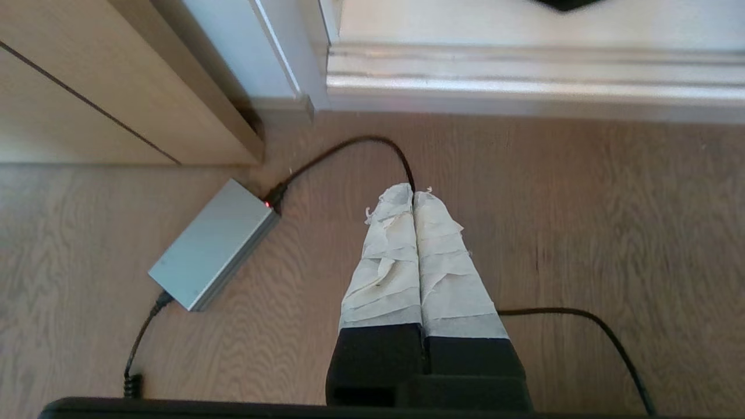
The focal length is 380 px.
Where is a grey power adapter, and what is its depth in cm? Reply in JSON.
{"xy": [195, 268], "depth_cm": 60.2}
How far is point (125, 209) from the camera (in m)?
0.70
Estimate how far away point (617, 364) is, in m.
0.59
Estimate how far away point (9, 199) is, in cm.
72.4
